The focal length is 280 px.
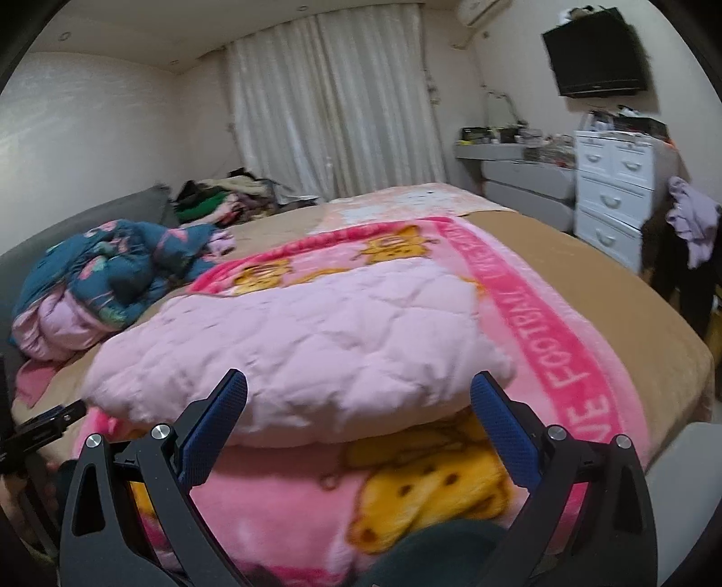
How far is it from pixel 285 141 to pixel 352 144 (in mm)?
728

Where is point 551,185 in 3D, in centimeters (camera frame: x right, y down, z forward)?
(116.0, -67.1, 127.5)

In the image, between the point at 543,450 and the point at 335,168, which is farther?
the point at 335,168

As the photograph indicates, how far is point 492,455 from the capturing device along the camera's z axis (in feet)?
0.665

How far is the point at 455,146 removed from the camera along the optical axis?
2614 mm

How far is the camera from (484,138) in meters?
2.343

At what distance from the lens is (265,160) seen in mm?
2631

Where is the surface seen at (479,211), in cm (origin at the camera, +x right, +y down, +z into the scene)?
(44.7, -31.4, 92.1)

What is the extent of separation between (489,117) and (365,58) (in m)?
1.466

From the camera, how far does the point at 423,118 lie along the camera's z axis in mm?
2436

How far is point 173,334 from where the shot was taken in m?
0.327

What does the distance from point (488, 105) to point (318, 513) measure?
3.324 meters

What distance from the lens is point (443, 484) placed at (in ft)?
0.648

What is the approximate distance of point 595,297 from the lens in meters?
0.354

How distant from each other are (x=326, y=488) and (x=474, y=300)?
23.2 cm

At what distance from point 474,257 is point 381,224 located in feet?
1.159

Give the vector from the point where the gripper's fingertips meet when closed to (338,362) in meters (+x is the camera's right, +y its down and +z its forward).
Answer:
(-0.019, 0.022, 0.111)

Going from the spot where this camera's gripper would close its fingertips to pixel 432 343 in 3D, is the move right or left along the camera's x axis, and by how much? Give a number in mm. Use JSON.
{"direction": "right", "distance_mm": 60}

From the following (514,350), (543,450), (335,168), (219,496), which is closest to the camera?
(543,450)

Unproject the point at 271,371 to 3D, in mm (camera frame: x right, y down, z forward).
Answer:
(-82, 71, 245)

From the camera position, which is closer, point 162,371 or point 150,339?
point 162,371

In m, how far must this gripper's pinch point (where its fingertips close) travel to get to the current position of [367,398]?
0.094

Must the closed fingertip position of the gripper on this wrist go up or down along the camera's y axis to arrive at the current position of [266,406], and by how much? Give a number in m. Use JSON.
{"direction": "down", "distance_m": 0.062}

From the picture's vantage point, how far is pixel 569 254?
50.3cm

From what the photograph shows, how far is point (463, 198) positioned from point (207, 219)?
198.7cm

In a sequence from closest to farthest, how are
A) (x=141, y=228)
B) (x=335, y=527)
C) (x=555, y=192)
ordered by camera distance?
(x=335, y=527)
(x=141, y=228)
(x=555, y=192)

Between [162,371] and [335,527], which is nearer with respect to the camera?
[335,527]
